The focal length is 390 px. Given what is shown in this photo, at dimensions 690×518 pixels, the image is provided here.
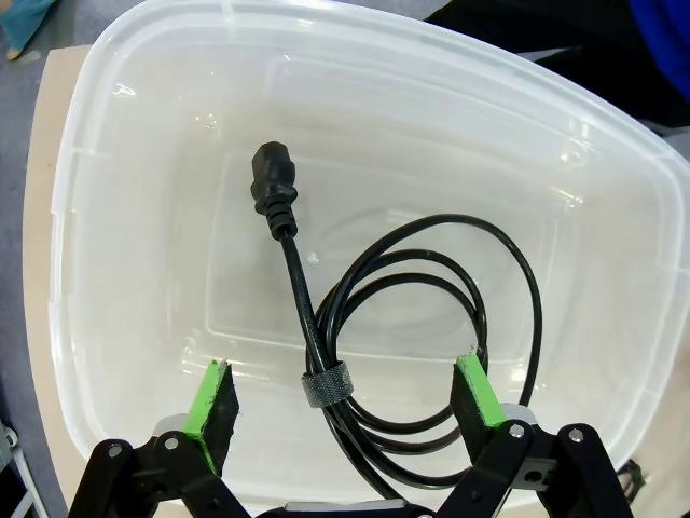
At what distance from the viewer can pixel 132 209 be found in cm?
16.6

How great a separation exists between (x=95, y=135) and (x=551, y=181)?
0.275 metres

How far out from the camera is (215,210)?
0.748 ft

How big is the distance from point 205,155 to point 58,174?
113 millimetres

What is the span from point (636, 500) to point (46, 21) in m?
1.936

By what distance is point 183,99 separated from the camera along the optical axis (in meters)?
0.185

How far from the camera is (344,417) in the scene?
14.5 cm

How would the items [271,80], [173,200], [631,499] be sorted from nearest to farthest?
[271,80] → [173,200] → [631,499]

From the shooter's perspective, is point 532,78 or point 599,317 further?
point 599,317

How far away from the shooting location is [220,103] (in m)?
0.202

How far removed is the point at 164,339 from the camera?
22.6 centimetres

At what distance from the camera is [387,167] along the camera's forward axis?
0.773ft

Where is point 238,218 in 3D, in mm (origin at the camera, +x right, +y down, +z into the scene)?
(-64, -29, 231)

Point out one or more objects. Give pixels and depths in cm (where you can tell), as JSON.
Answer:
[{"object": "coiled cable", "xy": [305, 307]}, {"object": "bin", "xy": [130, 217], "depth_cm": 16.7}]

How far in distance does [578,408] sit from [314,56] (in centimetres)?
28.1

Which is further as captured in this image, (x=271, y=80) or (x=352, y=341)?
(x=352, y=341)

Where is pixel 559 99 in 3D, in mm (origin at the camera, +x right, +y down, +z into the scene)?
(98, -75, 148)

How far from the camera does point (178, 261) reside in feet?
0.744
